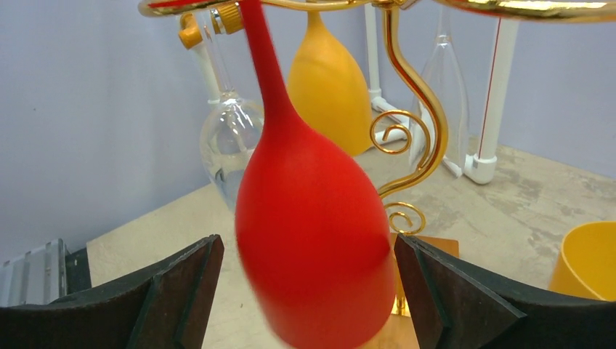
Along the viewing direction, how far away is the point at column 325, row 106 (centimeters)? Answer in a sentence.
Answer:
The distance from the camera to the point at column 325, row 106 is 27.2 centimeters.
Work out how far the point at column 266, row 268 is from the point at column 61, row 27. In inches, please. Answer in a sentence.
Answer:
The segment joining the point at column 266, row 268 and the point at column 61, row 27 has a length of 20.9 inches.
